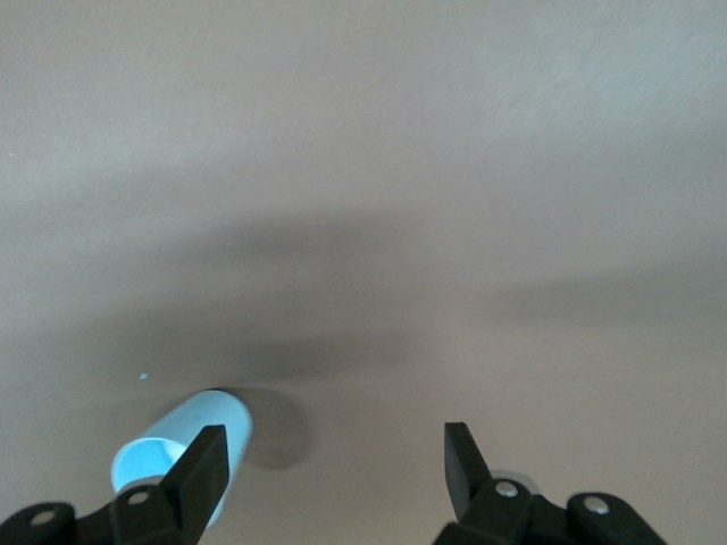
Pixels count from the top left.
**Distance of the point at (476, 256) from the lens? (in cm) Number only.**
31.0

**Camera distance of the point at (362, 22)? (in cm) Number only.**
28.1

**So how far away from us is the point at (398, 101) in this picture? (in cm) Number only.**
29.0

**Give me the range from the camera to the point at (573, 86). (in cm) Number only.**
27.3

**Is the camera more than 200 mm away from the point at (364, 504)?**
yes

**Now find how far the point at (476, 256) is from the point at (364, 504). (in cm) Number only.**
23.8

